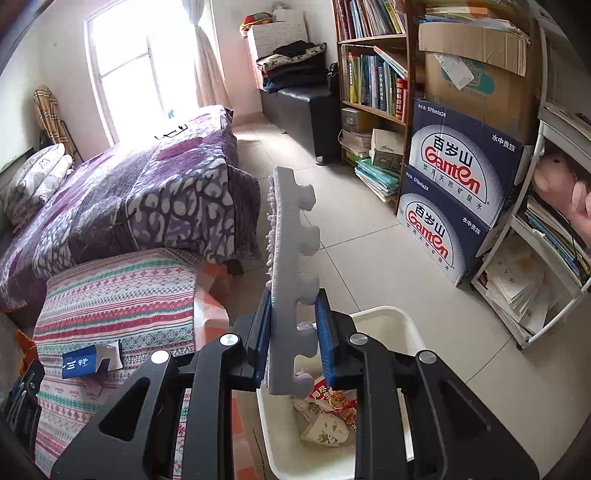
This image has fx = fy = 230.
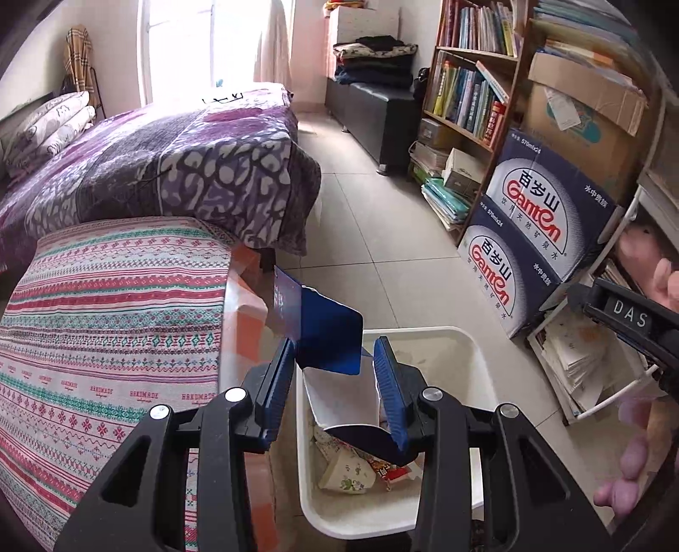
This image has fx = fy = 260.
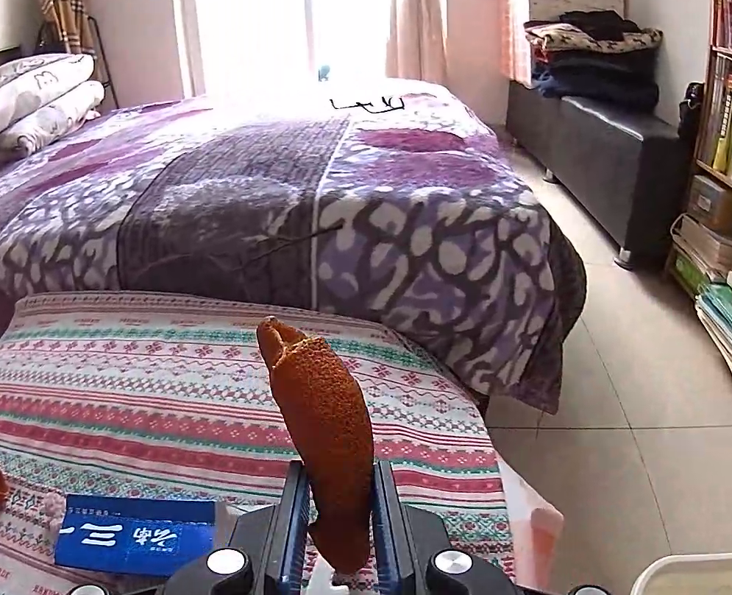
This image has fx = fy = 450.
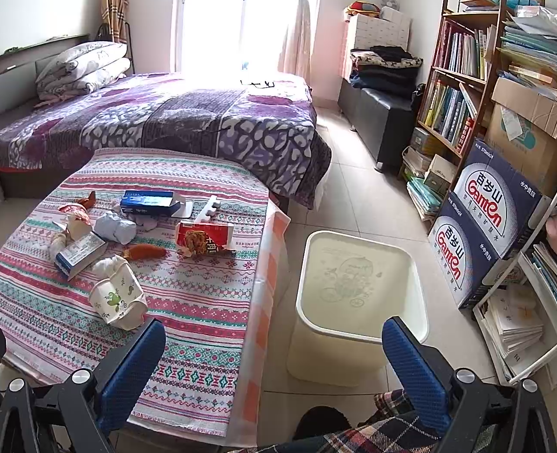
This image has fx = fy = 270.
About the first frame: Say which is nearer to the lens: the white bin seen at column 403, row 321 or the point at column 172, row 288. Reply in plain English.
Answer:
That's the white bin seen at column 403, row 321.
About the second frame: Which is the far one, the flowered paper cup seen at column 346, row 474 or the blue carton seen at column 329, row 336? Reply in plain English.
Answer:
The flowered paper cup sits farther back.
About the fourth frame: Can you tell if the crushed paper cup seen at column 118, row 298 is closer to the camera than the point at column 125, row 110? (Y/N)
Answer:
Y
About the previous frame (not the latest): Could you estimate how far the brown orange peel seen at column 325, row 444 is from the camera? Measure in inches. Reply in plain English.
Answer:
It's 4.1 inches away.
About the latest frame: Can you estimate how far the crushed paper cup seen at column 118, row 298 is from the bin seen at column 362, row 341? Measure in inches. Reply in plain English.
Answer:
The distance is about 13.7 inches.
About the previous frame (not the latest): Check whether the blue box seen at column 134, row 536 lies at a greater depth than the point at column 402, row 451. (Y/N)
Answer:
N
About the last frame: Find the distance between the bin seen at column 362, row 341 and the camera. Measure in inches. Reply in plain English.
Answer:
Depth: 13.3 inches.
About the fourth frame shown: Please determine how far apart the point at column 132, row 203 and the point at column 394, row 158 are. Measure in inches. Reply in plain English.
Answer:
I'd say 50.8 inches.
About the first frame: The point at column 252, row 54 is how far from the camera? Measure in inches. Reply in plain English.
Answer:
I'd say 58.8 inches.
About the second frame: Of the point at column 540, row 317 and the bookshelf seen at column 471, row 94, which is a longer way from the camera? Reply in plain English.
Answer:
The bookshelf seen at column 471, row 94.
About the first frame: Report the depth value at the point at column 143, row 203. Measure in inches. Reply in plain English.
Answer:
Estimated at 17.9 inches.
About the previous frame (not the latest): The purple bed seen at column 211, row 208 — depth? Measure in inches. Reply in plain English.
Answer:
Roughly 20.3 inches.
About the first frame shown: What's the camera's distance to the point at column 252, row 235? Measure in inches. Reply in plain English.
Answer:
It's about 21.6 inches away.
